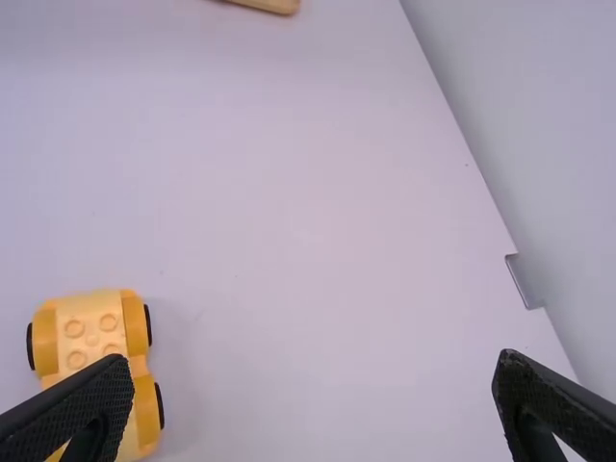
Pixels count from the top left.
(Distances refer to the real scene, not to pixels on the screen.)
straight-line distance point (290, 60) to point (91, 85): 20.8 centimeters
estimated depth of point (276, 213): 32.6 centimeters
point (311, 389) compared to point (423, 30), nearer: point (311, 389)
est. distance point (423, 100) to point (423, 30): 16.8 centimeters
camera-to-point (91, 85) distance: 30.4 centimeters
larger camera distance point (290, 60) or point (423, 100): point (423, 100)
point (232, 396) depth value: 25.0 centimeters
distance between point (232, 396) and point (276, 213): 14.9 centimeters
